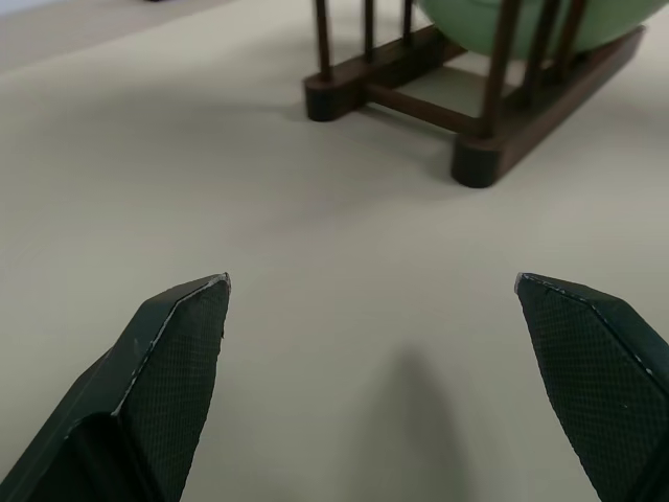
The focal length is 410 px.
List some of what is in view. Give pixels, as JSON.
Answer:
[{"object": "pegs", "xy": [500, 69]}]

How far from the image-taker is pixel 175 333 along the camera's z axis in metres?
0.07

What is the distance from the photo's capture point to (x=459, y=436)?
0.11 metres

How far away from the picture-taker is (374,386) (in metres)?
0.12

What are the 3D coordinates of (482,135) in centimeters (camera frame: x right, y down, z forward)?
(6.7, -5.4, 18.5)

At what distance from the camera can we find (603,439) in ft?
0.23

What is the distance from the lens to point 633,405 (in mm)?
62

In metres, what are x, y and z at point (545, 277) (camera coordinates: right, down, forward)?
(0.049, 0.006, 0.095)

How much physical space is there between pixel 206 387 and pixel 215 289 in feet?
0.07

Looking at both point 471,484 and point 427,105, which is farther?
point 427,105

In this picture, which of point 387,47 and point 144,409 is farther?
point 387,47

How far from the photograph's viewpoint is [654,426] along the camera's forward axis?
5.9 cm

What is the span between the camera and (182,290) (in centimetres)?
8.2

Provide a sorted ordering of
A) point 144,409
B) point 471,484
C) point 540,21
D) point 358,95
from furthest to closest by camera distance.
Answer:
point 358,95, point 540,21, point 471,484, point 144,409

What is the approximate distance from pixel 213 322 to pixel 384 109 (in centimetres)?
21.6

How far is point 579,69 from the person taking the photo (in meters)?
0.23

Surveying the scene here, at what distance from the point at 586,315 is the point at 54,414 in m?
0.09

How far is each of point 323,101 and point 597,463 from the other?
216 millimetres
